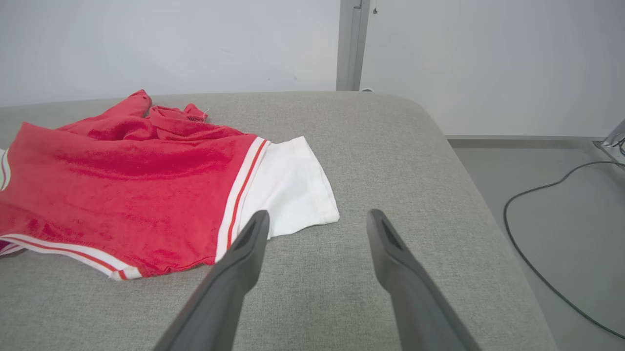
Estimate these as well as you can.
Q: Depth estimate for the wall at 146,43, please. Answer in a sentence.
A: Relative to the camera, the wall at 146,43 sits at a depth of 522 millimeters.
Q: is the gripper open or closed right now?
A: it's open
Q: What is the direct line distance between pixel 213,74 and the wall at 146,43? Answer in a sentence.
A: Between pixel 213,74 and the wall at 146,43, the distance is 151 millimeters.
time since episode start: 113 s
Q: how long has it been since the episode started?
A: 113 seconds
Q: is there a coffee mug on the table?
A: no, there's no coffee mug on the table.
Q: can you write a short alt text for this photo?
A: a robot gripper reaches over a grey-green table with a crumpled red and white cloth on it.
